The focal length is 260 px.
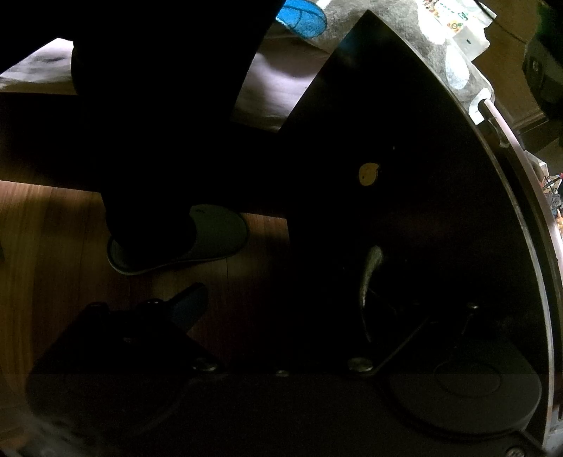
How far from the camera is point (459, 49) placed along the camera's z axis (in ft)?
0.953

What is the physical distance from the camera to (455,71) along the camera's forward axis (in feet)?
0.978

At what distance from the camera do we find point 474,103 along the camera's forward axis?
14.13 inches

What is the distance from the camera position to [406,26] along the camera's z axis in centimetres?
23.7

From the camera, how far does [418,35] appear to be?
249 mm

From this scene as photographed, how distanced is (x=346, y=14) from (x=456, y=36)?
0.833ft

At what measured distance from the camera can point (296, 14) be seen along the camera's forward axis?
22.7 cm

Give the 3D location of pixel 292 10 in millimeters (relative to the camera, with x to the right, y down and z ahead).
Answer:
(16, -244, 221)

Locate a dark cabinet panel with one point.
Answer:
(404, 210)

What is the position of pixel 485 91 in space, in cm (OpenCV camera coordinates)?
(40.6, -26.8, 34.5)

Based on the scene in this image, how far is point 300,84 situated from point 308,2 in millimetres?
113

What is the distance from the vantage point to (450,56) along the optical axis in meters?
0.280

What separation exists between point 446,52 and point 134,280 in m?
0.642

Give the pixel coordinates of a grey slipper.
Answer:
(200,239)

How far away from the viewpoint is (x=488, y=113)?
280mm

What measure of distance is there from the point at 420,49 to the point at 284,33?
0.191 m
